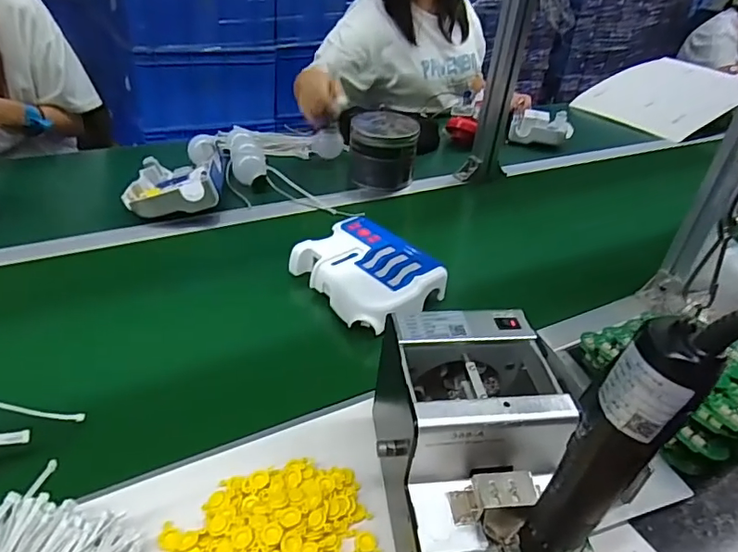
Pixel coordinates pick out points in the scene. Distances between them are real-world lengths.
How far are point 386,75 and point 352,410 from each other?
97.2 centimetres

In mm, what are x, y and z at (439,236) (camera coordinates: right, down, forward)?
(145, -80, 1055)

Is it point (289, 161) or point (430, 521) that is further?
point (289, 161)

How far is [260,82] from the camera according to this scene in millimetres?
1956

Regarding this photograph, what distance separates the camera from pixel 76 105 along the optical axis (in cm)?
109.8

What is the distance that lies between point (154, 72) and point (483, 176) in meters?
1.324

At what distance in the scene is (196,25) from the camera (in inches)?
70.23

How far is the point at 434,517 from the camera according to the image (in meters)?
0.374

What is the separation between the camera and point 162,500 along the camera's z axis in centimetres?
44.3

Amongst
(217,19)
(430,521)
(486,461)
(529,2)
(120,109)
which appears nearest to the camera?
(430,521)

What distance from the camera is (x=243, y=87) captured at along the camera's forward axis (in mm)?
1942

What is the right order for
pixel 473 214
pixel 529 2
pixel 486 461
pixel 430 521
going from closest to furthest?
pixel 430 521 → pixel 486 461 → pixel 529 2 → pixel 473 214

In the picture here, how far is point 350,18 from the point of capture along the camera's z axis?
4.036ft

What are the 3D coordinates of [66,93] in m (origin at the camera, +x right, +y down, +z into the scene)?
(-0.628, -0.380, 1.072)

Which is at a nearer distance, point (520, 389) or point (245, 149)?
point (520, 389)

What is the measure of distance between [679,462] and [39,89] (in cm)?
125.2

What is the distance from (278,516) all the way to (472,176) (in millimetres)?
785

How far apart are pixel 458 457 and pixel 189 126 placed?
1.863m

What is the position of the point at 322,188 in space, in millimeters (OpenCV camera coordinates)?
(-101, -188, 1110)

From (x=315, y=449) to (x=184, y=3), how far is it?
5.691 ft

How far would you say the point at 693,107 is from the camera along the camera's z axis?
53.56 inches

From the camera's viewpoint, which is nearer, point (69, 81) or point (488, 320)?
point (488, 320)

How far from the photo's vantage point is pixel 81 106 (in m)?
1.105
